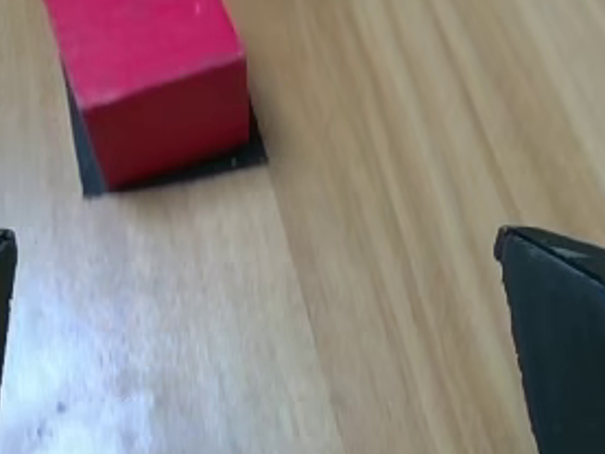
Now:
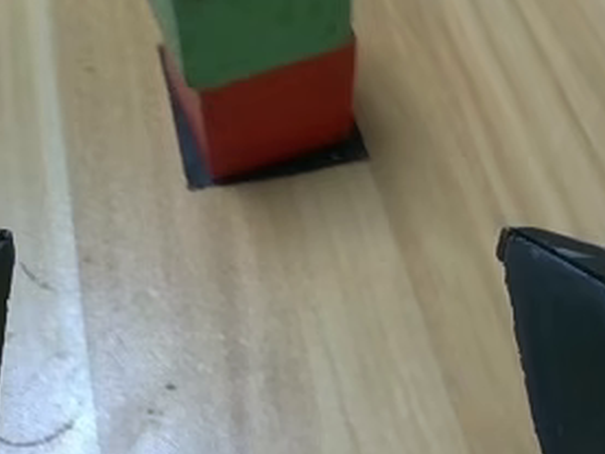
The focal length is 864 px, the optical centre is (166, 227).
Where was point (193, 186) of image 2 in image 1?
[88, 196]
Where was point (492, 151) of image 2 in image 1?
[392, 156]
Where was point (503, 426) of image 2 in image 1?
[385, 446]
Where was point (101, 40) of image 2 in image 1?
out of view
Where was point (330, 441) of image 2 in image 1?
out of view
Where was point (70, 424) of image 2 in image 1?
out of view
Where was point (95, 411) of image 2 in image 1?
out of view
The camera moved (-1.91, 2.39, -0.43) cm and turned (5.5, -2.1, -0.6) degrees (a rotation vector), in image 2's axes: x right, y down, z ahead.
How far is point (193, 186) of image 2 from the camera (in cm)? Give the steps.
In image 1: (88, 196)
Lens distortion: small
With the camera's turn undone = (88, 196) rotated by (-5.5, 2.1, 0.6) degrees = (120, 278)
Disparity in y = 278 − 186 = 92 px
Pixels from centre = 278 − 227 = 51 px
Depth = (focal length × move down − pixels from centre × move ahead) / disparity = (864 × 2.39 − 51 × (-0.43)) / 92 = (2064.96 − (-21.93)) / 92 = 2086.89 / 92 = 22.7 cm
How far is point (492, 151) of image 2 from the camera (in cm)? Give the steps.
In image 1: (392, 156)
Lens distortion: small
With the camera's turn undone = (392, 156) rotated by (-5.5, 2.1, 0.6) degrees = (426, 241)
Disparity in y = 241 − 151 = 90 px
Pixels from centre = 241 − 227 = 14 px
Depth = (focal length × move down − pixels from centre × move ahead) / disparity = (864 × 2.39 − 14 × (-0.43)) / 90 = (2064.96 − (-6.02)) / 90 = 2070.98 / 90 = 23.0 cm
